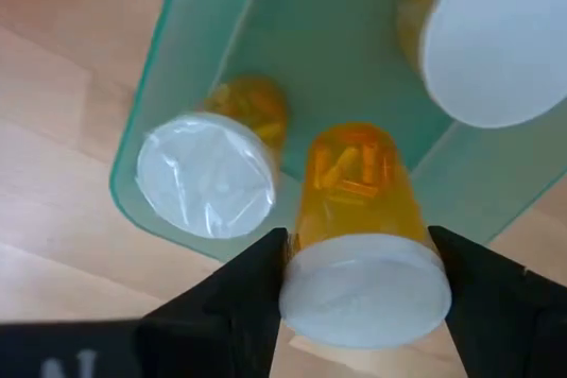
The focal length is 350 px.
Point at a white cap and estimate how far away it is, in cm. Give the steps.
Location: (365, 298)
Edges: (281, 290), (449, 290)
Apparent size = 449 - 281 = 168 px
Physical size ~ 3.9 cm
Depth = focal length * physical size / apparent size = 350 * 3.9 / 168 = 8.1 cm
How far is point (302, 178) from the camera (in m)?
0.192
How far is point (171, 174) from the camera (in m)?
0.110
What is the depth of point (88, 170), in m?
0.196
